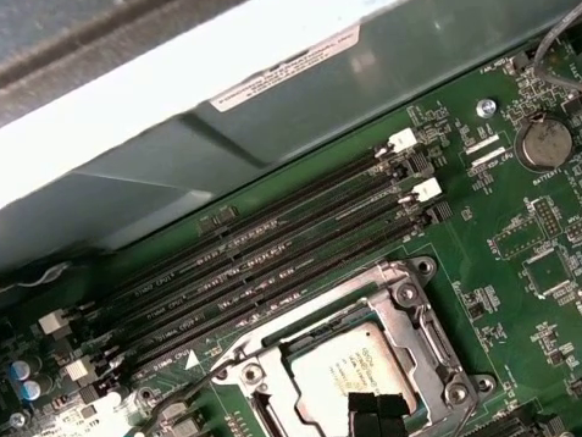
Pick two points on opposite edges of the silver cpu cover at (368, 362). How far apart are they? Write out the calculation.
True size ≈ 8.3 cm
Endpoints: (249, 401), (445, 338)
Size in pixels = √((445 - 249)² + (401 - 338)²) = 206 px
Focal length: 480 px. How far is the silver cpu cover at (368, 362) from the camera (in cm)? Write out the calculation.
Depth = focal length × true size / size in pixels = 480 × 8.3 / 206 = 19.3 cm
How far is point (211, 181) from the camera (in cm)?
15.5
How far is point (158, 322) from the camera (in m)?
0.195
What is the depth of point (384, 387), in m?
0.193
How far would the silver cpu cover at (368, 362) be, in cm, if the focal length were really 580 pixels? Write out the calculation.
Depth = focal length × true size / size in pixels = 580 × 8.3 / 206 = 23.4 cm
